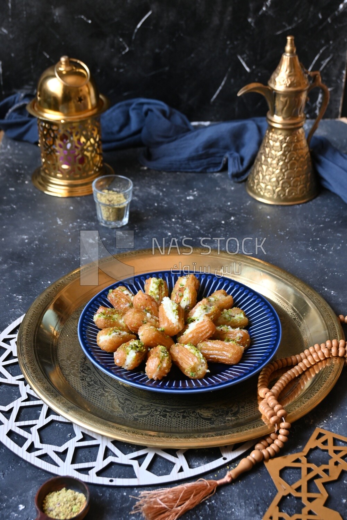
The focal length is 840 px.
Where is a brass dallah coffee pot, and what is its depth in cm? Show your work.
Position in the image: (285, 134)
Opposite edges: (279, 202), (293, 37)
Span in pixels = √((293 − 279)² + (202 − 37)²) = 166 px
True span ≈ 26.0 cm
Distance = focal length × true span ÷ span in pixels = 840 × 26.0 ÷ 166 = 131.6 cm
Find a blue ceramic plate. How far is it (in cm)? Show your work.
Position in the image: (178, 380)
Opposite edges: (81, 343), (279, 333)
Span in pixels = √((279 − 81)² + (343 − 333)²) = 198 px
True span ≈ 23.8 cm
Distance = focal length × true span ÷ span in pixels = 840 × 23.8 ÷ 198 = 101.0 cm
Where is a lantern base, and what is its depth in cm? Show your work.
Position in the image: (67, 184)
Opposite edges: (35, 185), (114, 173)
Span in pixels = √((114 − 35)² + (185 − 173)²) = 80 px
True span ≈ 13.2 cm
Distance = focal length × true span ÷ span in pixels = 840 × 13.2 ÷ 80 = 138.6 cm
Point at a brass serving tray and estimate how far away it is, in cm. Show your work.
Position in the image: (160, 410)
Opposite edges: (22, 366), (342, 337)
Span in pixels = √((342 − 22)² + (366 − 337)²) = 321 px
True span ≈ 38.0 cm
Distance = focal length × true span ÷ span in pixels = 840 × 38.0 ÷ 321 = 99.4 cm
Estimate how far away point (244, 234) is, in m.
1.283
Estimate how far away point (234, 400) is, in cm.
97.6
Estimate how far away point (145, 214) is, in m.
1.336
